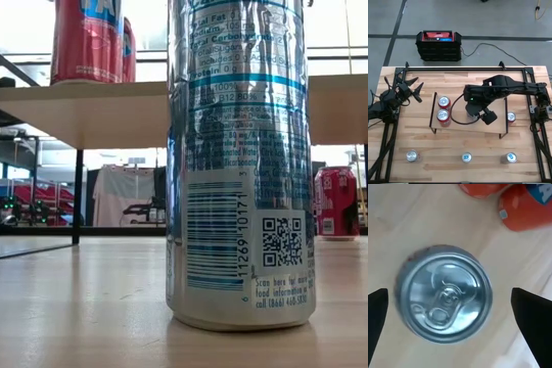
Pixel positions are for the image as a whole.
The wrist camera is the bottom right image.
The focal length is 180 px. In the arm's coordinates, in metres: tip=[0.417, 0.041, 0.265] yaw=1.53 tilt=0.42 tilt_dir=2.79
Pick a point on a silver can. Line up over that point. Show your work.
Silver can: pixel (444, 301)
Going straight down, the gripper lands at: (437, 288)
Gap right in the picture ≈ 0.008 m
Gap up in the picture ≈ -0.015 m
Picture right, in the arm's axes = (cos(yaw), sin(yaw)) = (cos(1.53), sin(1.53)) = (0.041, 0.999)
Picture up, in the arm's axes = (-sin(yaw), cos(yaw)) = (-0.999, 0.041)
Move = gap right · picture right + gap up · picture up = 0.008 · (0.041, 0.999) + (-0.015) · (-0.999, 0.041) = (0.015, 0.007) m
New position = tip + move = (0.417, 0.041) + (0.015, 0.007) = (0.432, 0.048) m
Distance to move = √(0.015² + 0.007²) = 0.017 m
Lined up to begin with (within 0.02 m)? 0.017 < 0.02, so yes
